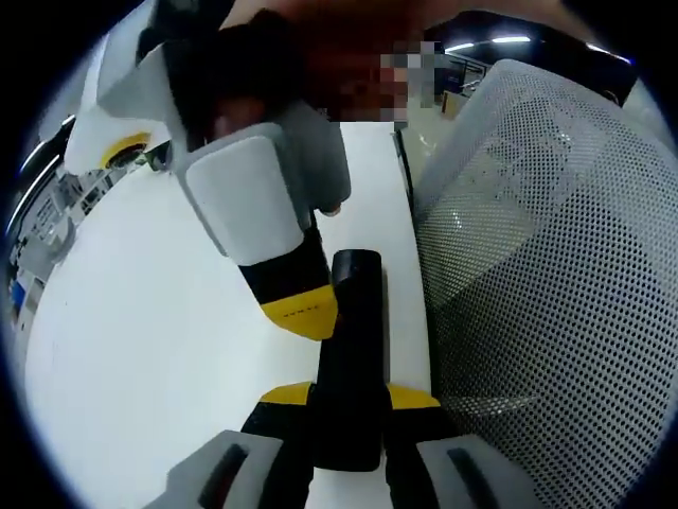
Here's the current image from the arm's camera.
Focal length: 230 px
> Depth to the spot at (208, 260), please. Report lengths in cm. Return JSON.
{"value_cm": 18.9}
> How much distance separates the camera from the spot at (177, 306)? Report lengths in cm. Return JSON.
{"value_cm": 15.6}
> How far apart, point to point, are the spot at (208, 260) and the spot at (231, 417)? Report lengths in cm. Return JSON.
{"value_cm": 14.8}
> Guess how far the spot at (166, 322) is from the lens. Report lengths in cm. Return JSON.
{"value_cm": 14.5}
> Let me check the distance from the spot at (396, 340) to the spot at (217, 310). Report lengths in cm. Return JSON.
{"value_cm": 14.0}
